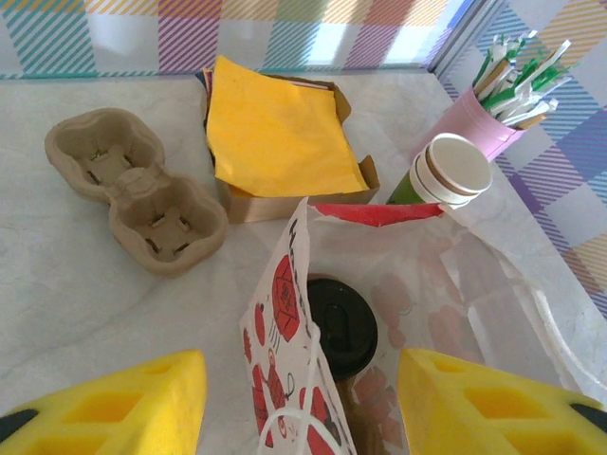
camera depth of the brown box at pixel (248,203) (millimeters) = 443
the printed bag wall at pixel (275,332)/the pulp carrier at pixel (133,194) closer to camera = printed bag wall
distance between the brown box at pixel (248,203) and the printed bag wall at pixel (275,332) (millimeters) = 209
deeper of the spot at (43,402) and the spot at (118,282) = spot at (118,282)
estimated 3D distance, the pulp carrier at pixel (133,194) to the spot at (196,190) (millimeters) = 66
